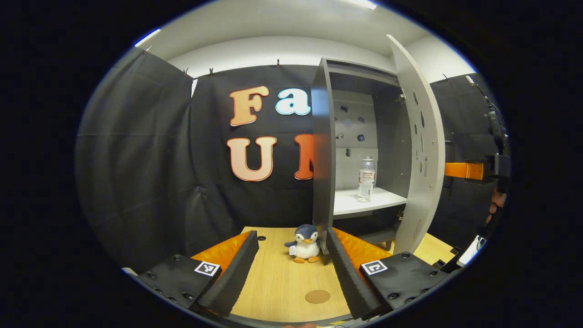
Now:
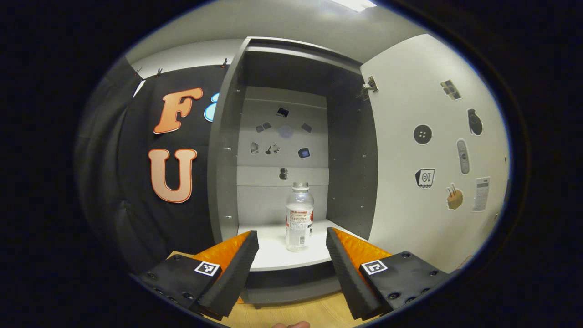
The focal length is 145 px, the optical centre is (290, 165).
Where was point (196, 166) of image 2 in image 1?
[277, 149]
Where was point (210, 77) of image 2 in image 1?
[271, 77]
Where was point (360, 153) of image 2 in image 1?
[398, 140]
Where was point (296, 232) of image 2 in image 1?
[366, 186]
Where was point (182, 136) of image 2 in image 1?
[258, 127]
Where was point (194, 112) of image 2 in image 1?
[265, 107]
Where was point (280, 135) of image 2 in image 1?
[344, 125]
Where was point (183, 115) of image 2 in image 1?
[256, 109]
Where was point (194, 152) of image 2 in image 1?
[274, 139]
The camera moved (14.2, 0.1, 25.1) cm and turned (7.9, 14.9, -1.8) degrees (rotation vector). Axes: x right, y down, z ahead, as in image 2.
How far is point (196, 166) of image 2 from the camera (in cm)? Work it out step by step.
Same point in image 1: (277, 149)
Lens distortion: too large to triangulate
Depth ≈ 61.5 cm
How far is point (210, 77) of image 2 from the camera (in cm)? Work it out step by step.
Same point in image 1: (271, 77)
Lens distortion: too large to triangulate
Depth ≈ 67.4 cm
